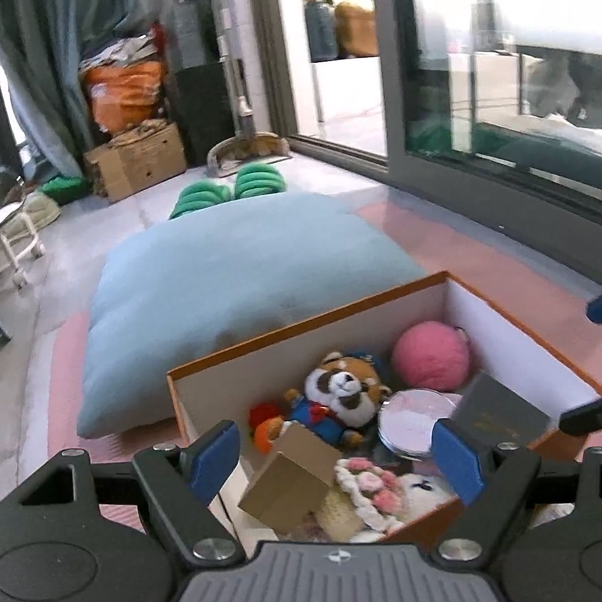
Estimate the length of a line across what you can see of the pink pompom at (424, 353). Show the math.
True size ≈ 7.4 cm
Edge pixels: (394, 349), (470, 360)
Size in pixels = √((470 − 394)² + (360 − 349)²) = 77 px
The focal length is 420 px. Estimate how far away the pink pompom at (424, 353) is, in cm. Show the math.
Distance = focal length × true size ÷ size in pixels = 420 × 7.4 ÷ 77 = 40.4 cm
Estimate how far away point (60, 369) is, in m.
0.512
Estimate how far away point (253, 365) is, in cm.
35.4
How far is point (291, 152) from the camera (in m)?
1.222
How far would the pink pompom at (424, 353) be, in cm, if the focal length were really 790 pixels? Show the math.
Distance = focal length × true size ÷ size in pixels = 790 × 7.4 ÷ 77 = 75.9 cm
